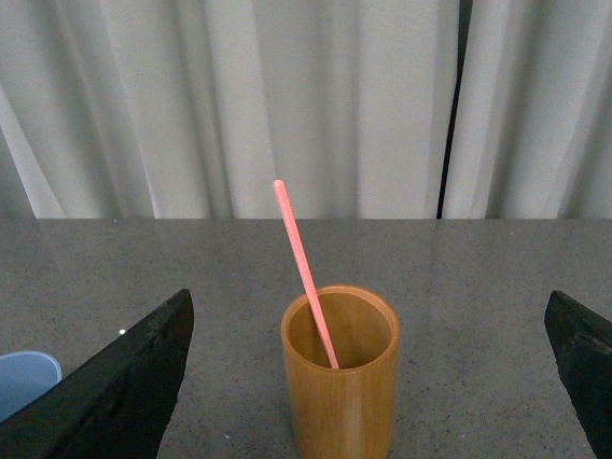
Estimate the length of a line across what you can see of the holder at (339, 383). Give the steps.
Real size ≈ 7.5 cm
Edges: (286, 371), (397, 371)
Size in the image = 397 - 286 = 111 px
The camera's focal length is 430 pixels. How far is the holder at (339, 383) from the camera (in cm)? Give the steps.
Depth = focal length · real size / size in the image = 430 · 7.5 / 111 = 29.1 cm
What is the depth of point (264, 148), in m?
0.61
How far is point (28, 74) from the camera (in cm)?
55.0
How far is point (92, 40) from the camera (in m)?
0.58
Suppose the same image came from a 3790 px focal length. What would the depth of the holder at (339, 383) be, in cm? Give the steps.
Depth = focal length · real size / size in the image = 3790 · 7.5 / 111 = 256.1 cm
